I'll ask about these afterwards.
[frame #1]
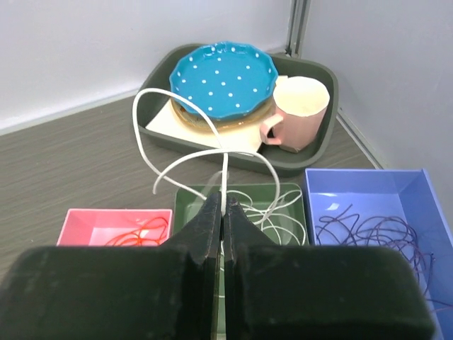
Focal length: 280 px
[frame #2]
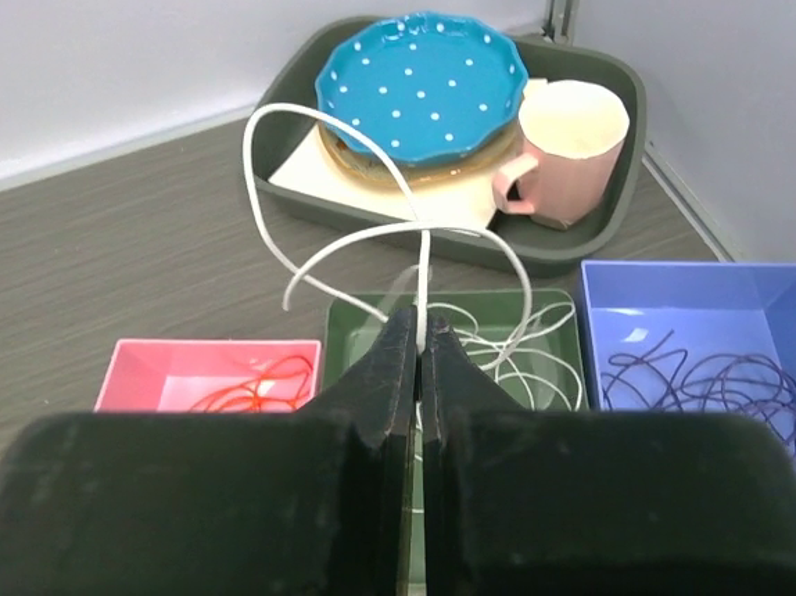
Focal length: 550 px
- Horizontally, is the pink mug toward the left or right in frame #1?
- Right
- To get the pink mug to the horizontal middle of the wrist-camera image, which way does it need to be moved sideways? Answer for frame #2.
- Left
